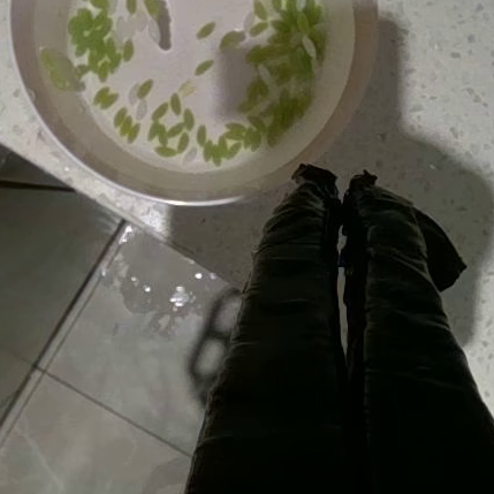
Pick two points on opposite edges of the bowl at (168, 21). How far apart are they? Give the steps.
Real size ≈ 12.0 cm
Endpoints: (12, 21), (377, 21)
Size in the image = 377 − 12 = 365 px
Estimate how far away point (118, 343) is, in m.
1.246
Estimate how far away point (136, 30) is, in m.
0.274
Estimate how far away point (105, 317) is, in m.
1.226
